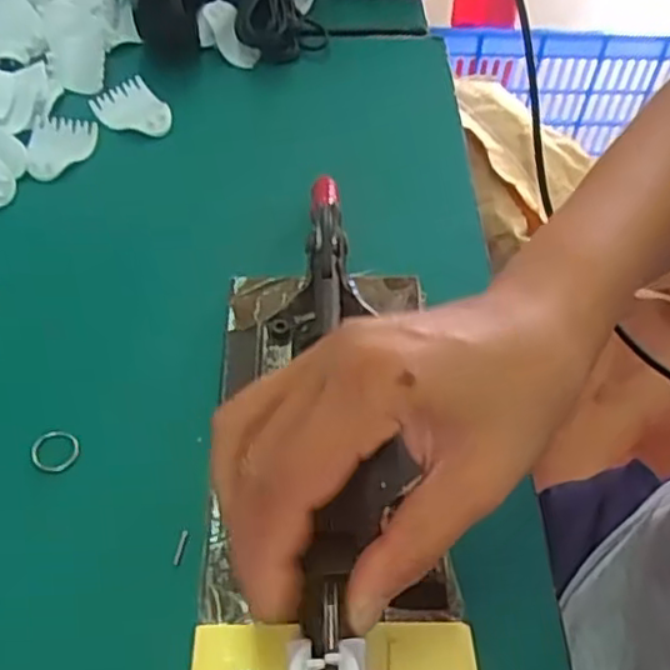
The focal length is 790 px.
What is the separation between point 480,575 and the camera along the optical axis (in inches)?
12.35

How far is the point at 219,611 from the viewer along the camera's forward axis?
11.89 inches

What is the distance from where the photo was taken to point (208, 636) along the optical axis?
0.291 m

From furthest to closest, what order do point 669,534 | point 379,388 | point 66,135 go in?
point 66,135, point 669,534, point 379,388

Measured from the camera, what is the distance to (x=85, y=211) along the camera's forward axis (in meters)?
0.462

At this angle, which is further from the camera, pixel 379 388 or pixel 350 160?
pixel 350 160

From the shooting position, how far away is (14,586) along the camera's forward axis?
310mm

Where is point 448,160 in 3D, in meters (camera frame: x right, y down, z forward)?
(0.078, -0.117, 0.566)

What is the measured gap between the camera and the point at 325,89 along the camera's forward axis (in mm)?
544

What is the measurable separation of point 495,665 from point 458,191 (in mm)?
357

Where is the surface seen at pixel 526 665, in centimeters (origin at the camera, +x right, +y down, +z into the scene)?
(7.5, 13.0, 29.9)

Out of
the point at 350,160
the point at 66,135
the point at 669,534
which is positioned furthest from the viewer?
the point at 350,160

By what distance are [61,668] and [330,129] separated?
37.4 cm

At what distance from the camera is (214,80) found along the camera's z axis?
527 mm

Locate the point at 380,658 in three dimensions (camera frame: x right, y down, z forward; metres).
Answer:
(0.017, 0.123, 0.289)

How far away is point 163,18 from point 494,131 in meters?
0.297

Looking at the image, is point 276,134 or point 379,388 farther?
point 276,134

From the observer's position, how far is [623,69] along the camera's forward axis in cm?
127.2

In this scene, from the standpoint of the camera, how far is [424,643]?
295mm

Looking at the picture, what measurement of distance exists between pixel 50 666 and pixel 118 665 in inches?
1.00

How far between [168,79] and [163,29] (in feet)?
0.092

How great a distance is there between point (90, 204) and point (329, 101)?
0.575 feet
